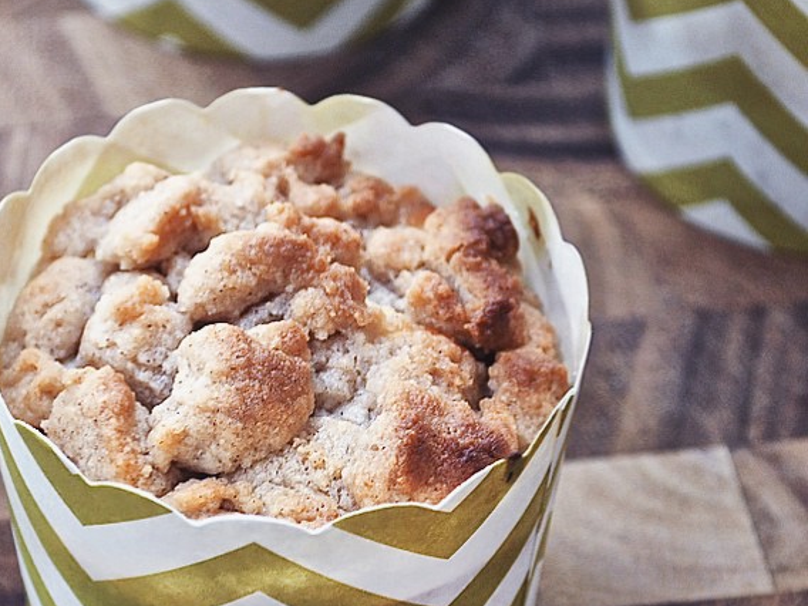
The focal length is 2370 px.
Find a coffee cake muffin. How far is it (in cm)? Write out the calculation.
Pixel: (280, 339)
Endpoints: (7, 326), (558, 352)
Size in the image = √((558 - 7)² + (352 - 326)²) = 552 px
Actual size ≈ 6.3 cm
Distance from the camera = focal length · actual size / size in the image = 2370 · 6.3 / 552 = 27.0 cm
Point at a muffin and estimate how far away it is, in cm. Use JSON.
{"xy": [278, 477], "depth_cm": 26.2}
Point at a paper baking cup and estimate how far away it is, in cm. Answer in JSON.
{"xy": [272, 591], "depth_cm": 25.4}
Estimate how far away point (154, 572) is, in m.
0.256
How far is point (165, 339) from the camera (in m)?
0.270
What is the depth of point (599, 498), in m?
0.323
